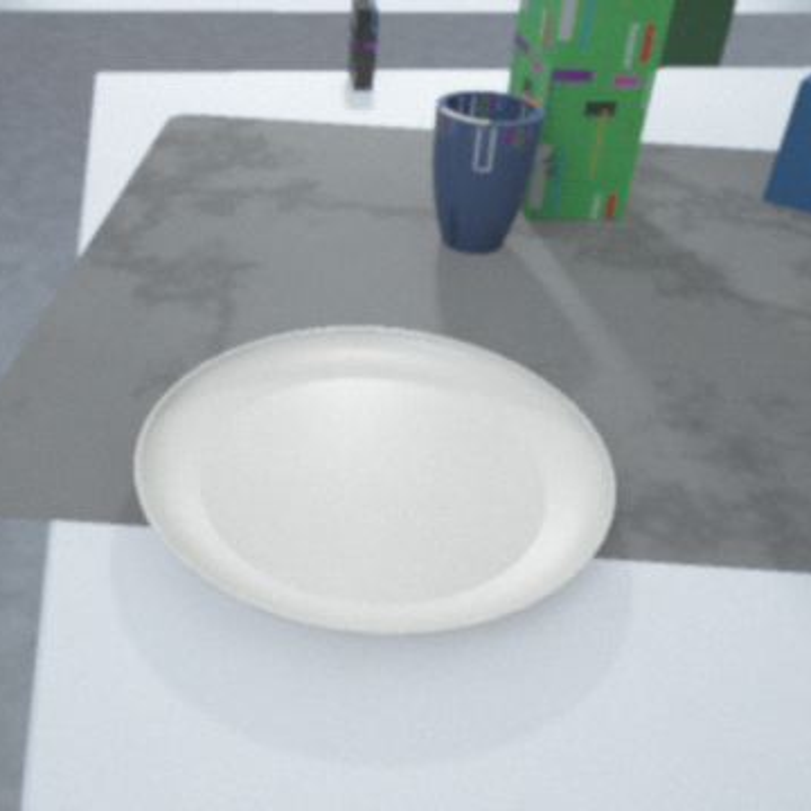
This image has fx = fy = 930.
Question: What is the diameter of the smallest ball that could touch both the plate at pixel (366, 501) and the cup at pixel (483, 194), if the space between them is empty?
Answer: 104 millimetres

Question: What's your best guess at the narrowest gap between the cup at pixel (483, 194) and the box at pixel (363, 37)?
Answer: 230 millimetres

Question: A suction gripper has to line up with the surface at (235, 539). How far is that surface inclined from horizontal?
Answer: 2 degrees

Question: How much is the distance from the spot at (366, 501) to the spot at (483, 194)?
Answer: 202 millimetres

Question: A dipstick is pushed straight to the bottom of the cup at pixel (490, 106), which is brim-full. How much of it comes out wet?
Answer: 69 millimetres

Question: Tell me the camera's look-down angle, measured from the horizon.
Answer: 35 degrees

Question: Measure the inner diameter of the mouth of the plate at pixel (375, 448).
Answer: 162 millimetres

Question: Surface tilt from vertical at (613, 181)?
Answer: 0 degrees

